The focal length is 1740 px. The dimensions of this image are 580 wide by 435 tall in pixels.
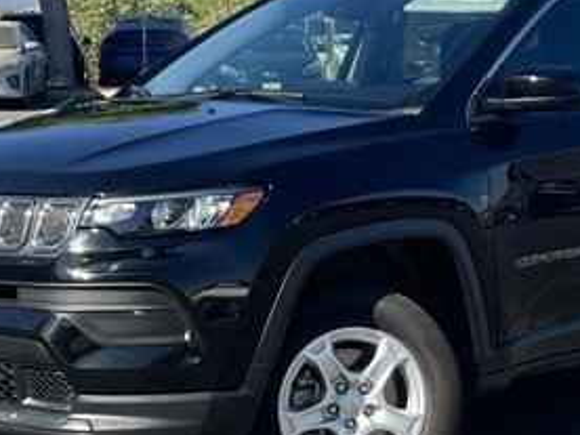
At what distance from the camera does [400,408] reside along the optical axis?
552 cm

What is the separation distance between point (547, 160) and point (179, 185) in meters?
1.43

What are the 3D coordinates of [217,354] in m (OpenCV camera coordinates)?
(-0.21, 0.39, 5.05)

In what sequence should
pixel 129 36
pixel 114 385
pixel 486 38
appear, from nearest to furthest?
pixel 114 385
pixel 486 38
pixel 129 36

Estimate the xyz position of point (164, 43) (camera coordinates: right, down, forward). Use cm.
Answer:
(-260, -363, 3641)

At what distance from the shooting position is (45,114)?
6.37 meters

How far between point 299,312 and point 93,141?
824 mm

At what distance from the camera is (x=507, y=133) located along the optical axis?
5.74 metres

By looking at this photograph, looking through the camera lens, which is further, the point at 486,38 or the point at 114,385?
the point at 486,38

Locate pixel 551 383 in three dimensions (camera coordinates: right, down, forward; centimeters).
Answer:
(113, 72, 754)

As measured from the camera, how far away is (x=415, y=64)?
597 centimetres

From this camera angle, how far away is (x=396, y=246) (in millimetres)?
5502

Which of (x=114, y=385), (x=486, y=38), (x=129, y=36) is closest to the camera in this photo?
(x=114, y=385)

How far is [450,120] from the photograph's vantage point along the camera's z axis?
5.64 m

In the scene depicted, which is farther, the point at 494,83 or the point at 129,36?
the point at 129,36

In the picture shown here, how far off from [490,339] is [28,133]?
5.40 feet

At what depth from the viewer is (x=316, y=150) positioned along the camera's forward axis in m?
5.28

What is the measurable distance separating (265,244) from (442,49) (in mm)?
1258

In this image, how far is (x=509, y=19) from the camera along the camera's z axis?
6.01m

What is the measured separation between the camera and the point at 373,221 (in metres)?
5.32

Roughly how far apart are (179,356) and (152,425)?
210mm

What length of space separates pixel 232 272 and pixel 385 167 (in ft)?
2.14
